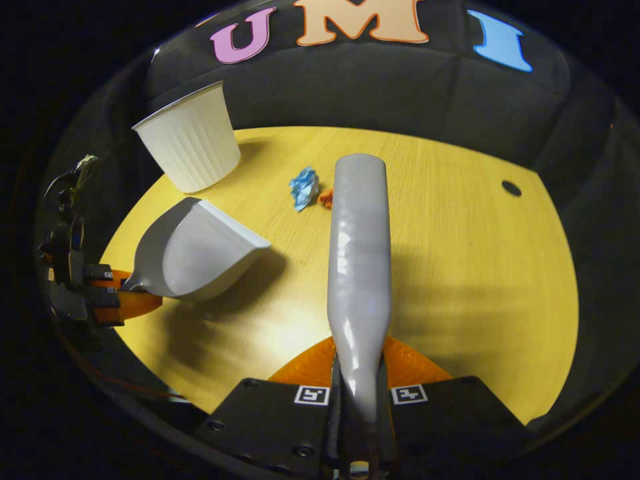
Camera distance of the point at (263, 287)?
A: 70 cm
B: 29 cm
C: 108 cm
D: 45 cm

B

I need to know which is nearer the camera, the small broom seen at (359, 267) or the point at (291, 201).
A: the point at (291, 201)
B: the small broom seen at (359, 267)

B

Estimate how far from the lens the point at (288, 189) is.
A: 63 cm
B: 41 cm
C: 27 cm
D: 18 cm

B

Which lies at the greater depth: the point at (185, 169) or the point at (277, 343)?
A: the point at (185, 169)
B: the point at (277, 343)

A

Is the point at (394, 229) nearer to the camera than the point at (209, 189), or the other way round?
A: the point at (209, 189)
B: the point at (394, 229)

B

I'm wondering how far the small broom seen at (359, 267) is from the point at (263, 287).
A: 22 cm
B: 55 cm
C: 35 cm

A

